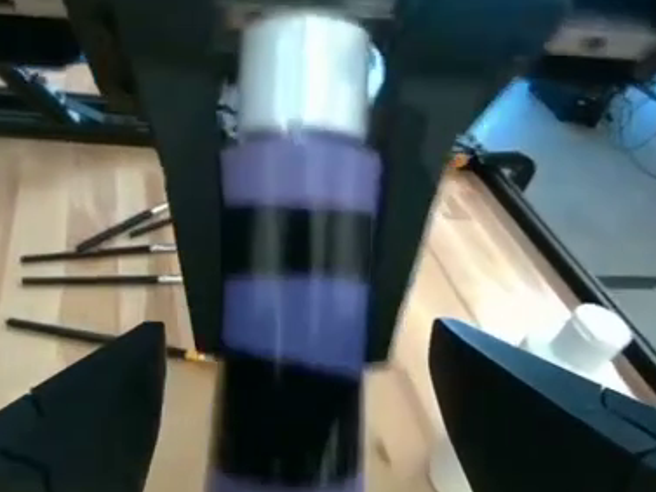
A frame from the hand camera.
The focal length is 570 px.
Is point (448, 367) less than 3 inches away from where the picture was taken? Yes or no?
No
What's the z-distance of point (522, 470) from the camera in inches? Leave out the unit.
3.2
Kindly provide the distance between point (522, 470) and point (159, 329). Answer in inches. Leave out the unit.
2.4
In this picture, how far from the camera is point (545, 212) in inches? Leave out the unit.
99.3
